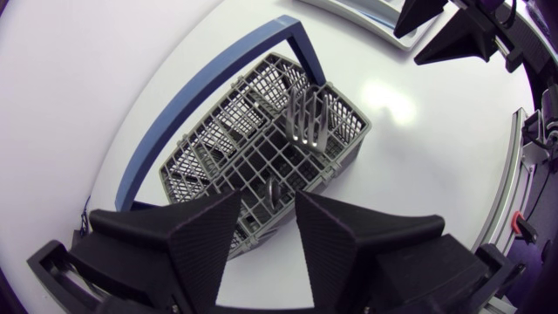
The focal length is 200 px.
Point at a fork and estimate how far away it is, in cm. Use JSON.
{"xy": [305, 142], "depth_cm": 17.0}
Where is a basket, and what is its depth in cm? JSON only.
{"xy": [237, 151], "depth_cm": 19.8}
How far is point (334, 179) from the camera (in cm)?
27.3
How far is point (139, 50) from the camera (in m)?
0.461
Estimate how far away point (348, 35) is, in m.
0.336
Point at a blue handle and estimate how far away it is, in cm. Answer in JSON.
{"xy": [282, 29], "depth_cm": 11.0}
